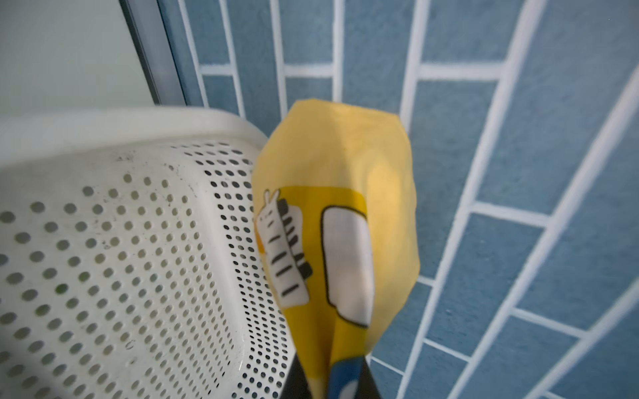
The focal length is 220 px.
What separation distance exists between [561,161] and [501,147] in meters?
0.024

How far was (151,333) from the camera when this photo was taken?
20.3cm

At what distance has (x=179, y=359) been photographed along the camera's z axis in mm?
234

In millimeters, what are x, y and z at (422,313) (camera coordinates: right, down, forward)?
(77, 76, 171)

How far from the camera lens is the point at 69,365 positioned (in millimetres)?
156

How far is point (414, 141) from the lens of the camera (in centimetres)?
12.4

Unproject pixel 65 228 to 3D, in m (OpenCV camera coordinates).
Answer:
(-0.162, 0.013, 0.141)

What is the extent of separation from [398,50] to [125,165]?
19.1 centimetres

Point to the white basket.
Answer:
[138, 120]

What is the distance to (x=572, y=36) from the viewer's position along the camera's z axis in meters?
0.086

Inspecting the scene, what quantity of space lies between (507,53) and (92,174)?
0.787ft

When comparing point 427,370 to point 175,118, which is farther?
point 427,370

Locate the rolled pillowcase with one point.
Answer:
(337, 180)

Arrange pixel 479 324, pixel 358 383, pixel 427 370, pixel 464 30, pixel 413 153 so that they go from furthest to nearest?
pixel 427 370 → pixel 479 324 → pixel 413 153 → pixel 464 30 → pixel 358 383

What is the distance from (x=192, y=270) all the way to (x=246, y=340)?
0.479ft

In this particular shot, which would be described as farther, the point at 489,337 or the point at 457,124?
the point at 489,337

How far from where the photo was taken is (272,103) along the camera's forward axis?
0.158m

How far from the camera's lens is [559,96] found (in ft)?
0.308

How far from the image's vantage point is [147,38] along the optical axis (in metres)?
0.162
